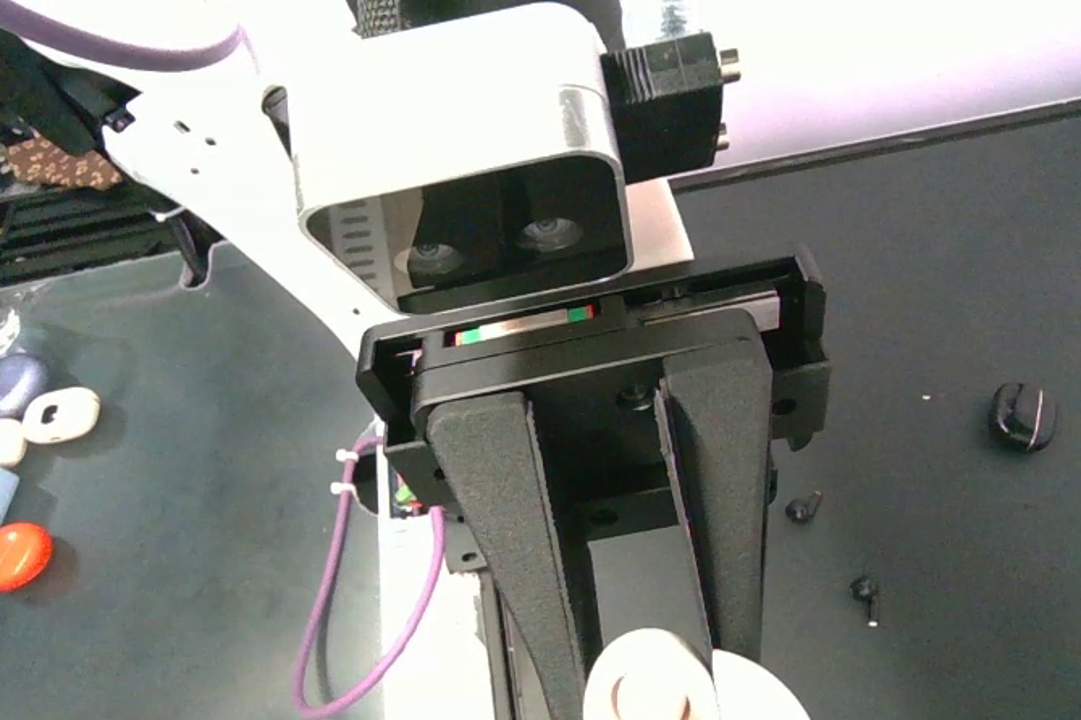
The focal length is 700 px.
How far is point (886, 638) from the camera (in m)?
0.464
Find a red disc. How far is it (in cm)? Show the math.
Pixel: (8, 554)
Edges: (11, 523), (11, 591)
Size in the image = 591 - 523 = 68 px
Real size ≈ 5.0 cm
Distance = focal length * real size / size in the image = 700 * 5.0 / 68 = 51.5 cm
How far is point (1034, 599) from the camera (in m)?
0.472
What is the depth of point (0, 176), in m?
0.765
